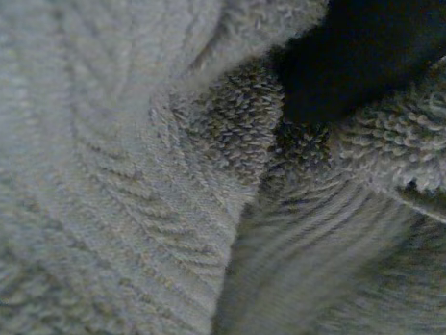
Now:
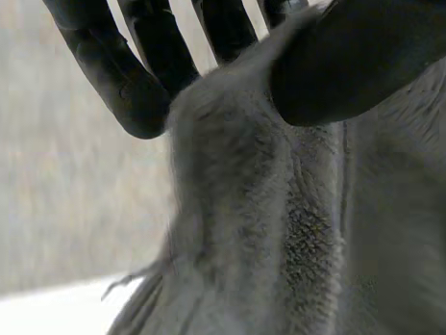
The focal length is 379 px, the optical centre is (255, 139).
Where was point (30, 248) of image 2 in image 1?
out of view
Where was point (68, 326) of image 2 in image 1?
out of view
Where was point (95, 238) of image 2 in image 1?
out of view
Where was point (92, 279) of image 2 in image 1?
out of view
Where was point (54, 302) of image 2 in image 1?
out of view
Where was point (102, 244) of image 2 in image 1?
out of view
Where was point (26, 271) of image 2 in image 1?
out of view
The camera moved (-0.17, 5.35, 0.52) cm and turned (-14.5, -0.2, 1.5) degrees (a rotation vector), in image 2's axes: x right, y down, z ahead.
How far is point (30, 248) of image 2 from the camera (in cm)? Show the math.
In image 1: out of view, so can't triangulate
Depth ~ 58.8 cm
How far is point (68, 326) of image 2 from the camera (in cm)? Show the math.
In image 1: out of view, so can't triangulate
Depth ~ 49.9 cm
